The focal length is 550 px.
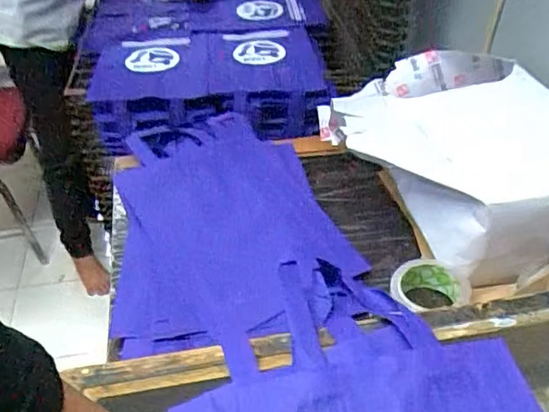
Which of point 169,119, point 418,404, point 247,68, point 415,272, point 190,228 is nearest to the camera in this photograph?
point 418,404

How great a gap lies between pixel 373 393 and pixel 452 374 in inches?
2.83

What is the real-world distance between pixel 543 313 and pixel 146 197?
2.083 ft

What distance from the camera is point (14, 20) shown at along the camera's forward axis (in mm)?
1319

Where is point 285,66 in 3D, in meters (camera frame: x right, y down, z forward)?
(0.024, -0.302, 1.206)

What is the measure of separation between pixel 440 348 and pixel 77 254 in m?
1.52

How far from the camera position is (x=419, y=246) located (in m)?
0.77

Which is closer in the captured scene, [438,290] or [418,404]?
[418,404]

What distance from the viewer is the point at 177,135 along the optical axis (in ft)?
3.34

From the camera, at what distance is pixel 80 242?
1788 millimetres

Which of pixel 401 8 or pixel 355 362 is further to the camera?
pixel 401 8

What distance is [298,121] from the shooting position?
3.846 feet

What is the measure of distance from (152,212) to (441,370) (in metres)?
0.57

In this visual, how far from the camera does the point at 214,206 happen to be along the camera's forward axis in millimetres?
898

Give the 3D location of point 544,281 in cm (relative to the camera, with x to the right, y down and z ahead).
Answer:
(30.0, 8.5, 60.1)

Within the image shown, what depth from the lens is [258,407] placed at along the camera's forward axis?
45.6 cm

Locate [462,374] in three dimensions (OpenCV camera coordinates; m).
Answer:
(0.163, 0.147, 0.468)

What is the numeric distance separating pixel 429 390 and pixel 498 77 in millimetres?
653

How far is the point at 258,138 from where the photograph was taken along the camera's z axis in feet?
3.19

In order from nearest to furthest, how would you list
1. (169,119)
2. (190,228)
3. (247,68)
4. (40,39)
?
(190,228) < (169,119) < (247,68) < (40,39)

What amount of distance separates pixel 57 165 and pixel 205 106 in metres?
0.82

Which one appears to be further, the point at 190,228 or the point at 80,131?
the point at 80,131

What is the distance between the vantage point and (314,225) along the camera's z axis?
0.83 m
